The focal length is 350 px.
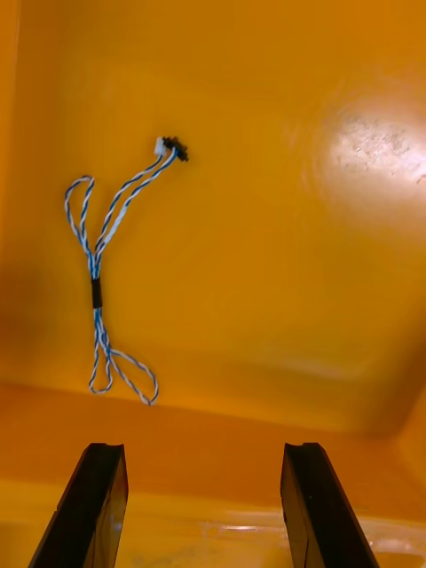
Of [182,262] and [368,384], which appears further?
[368,384]

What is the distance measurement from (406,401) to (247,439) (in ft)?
0.423

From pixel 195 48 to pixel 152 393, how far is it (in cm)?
20.2

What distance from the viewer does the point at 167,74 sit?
0.550 ft

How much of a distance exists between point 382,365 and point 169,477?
6.50 inches

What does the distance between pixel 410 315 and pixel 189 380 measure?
6.13 inches

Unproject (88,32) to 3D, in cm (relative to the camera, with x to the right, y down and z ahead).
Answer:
(-5.4, -11.5, 15.8)

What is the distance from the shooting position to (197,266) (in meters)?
0.206

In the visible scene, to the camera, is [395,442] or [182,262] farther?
[395,442]

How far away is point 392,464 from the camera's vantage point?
256 millimetres

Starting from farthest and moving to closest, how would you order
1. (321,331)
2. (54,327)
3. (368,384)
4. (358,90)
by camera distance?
(368,384) → (321,331) → (54,327) → (358,90)

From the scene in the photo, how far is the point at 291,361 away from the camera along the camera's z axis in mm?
240

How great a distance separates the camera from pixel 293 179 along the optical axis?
0.192 metres

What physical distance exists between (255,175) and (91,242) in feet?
0.316

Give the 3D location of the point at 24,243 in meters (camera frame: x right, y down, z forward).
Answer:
(-0.099, -0.022, 0.191)

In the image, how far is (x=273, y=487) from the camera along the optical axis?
0.691ft

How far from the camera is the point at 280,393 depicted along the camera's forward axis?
0.250 meters

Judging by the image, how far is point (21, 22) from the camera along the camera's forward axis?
0.154 m

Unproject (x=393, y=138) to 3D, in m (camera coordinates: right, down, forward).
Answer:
(0.102, -0.079, 0.189)

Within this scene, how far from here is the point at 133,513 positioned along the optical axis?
18.7 cm

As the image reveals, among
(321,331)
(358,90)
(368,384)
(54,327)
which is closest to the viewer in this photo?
(358,90)

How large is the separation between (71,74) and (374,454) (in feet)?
1.024

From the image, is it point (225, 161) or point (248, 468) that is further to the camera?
point (248, 468)
